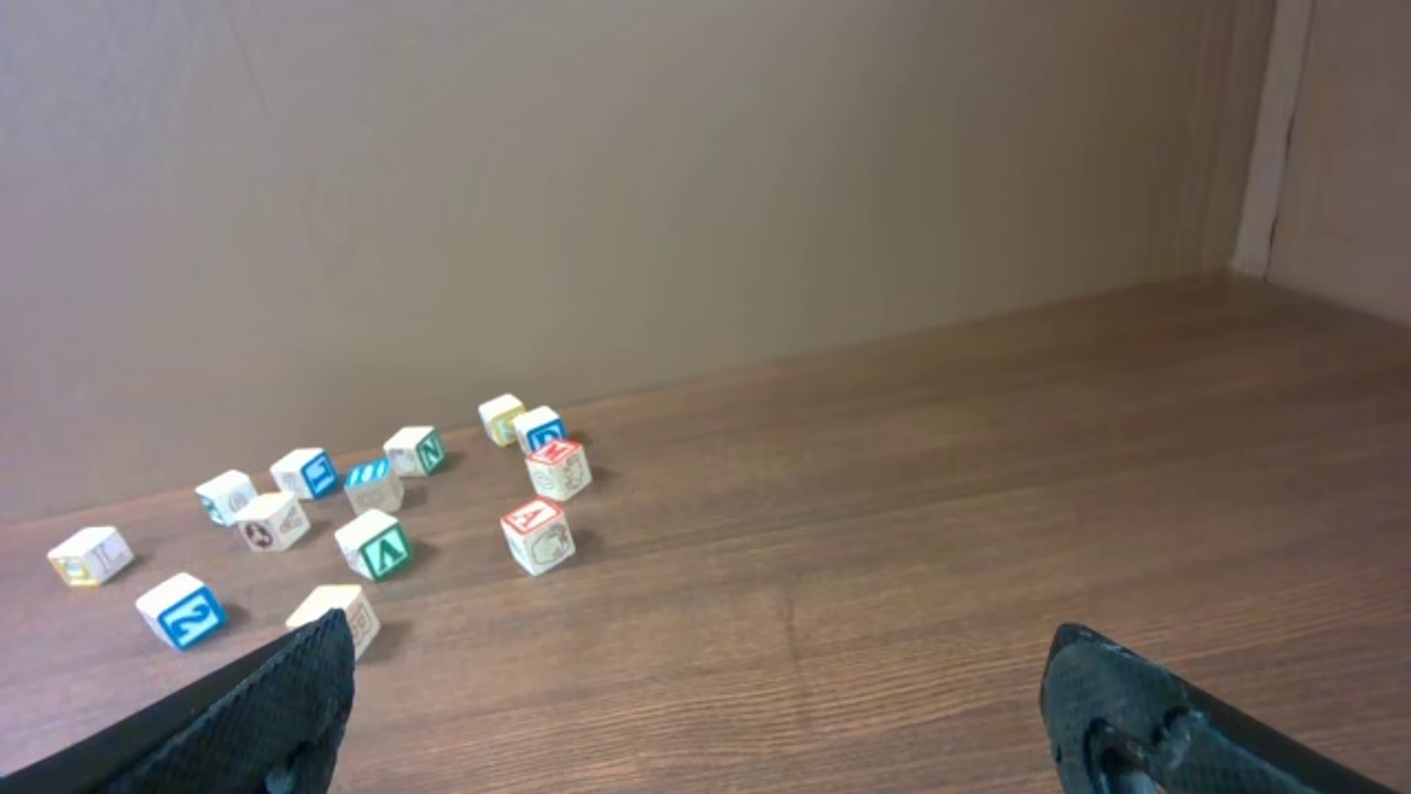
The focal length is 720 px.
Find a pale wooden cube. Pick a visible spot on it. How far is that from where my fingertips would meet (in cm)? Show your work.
Where the fingertips would meet: pixel (697, 657), depth ≈ 9.5 cm
Pale wooden cube: pixel (272, 521), depth ≈ 49.9 cm
Ahead = object depth − fingertip depth = 49.9 − 9.5 = 40.4 cm
Right of the fingertips ≈ -30.0 cm
Down from the fingertips ≈ 5.4 cm
Distance = √(ahead² + right² + down²) = √(40.4² + (-30.0)² + 5.4²) = 50.6 cm
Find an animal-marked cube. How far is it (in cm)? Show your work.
Pixel: (536, 526)
Edges: (523, 505), (554, 566)
Size in pixels = √((554 − 523)² + (566 − 505)²) = 68 px
Actual size ≈ 4.1 cm
Distance = focal length × actual size ÷ size in pixels = 720 × 4.1 ÷ 68 = 43.4 cm
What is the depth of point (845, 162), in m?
0.575
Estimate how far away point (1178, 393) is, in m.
0.480
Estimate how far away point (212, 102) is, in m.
0.510
